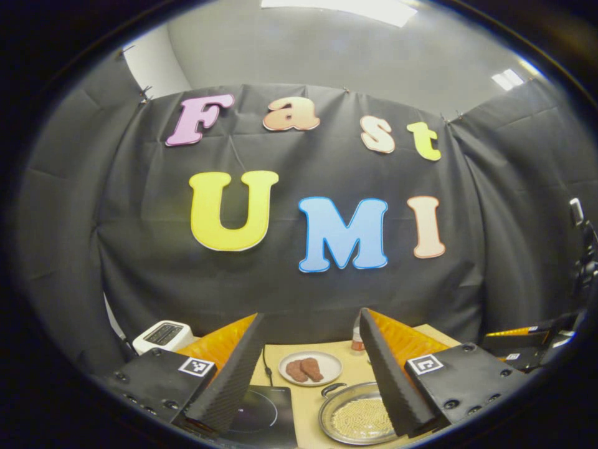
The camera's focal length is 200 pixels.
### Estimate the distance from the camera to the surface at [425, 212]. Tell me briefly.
It's about 76.0 centimetres away.

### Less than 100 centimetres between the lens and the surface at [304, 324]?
yes

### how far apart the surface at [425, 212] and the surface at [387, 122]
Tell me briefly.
About 56.3 centimetres apart.

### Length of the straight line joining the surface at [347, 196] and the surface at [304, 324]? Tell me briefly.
I'd say 61.7 centimetres.

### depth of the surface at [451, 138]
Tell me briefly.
It's 85.9 centimetres away.

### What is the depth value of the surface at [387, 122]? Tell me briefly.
It's 84.1 centimetres away.

